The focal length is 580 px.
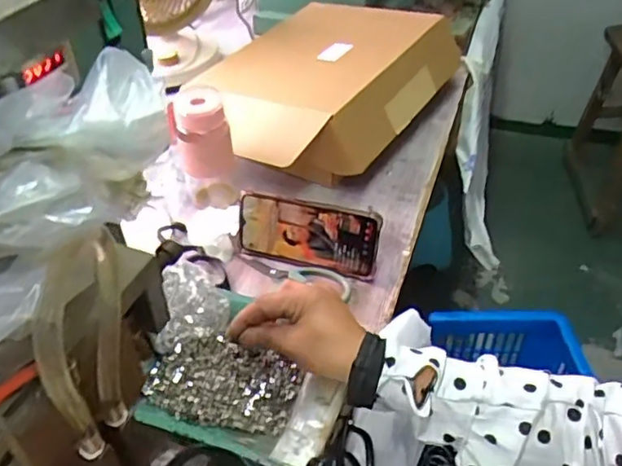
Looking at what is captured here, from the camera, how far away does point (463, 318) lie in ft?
3.457

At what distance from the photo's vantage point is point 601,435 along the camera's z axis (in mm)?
394

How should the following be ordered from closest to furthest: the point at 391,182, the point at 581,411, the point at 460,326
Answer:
the point at 581,411 < the point at 391,182 < the point at 460,326

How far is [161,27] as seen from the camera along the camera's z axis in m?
1.062

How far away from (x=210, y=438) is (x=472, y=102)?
0.772 metres

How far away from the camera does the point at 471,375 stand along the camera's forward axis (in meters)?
0.437

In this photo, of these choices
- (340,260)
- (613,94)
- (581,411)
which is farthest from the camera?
(613,94)

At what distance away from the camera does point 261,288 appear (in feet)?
2.211

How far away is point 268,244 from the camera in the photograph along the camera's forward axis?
0.698m

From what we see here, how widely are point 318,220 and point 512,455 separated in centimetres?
32.6

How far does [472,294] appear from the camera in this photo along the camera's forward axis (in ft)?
5.623

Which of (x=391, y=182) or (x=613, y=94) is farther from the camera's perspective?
(x=613, y=94)

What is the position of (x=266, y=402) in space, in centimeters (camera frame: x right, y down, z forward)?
(-3.7, 14.0, 48.2)

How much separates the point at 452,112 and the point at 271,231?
42.8cm

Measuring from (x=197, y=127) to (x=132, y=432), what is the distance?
37.3 cm

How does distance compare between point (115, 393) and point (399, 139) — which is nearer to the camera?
point (115, 393)

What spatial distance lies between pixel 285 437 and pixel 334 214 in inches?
10.68

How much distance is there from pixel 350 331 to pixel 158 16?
81.4 cm

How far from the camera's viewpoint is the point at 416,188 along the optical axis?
2.684ft

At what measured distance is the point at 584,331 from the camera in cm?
161.2

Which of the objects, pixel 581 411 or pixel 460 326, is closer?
pixel 581 411

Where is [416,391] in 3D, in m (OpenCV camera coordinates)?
(0.078, 0.117, 0.430)

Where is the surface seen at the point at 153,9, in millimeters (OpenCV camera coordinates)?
(-280, -398, 1036)
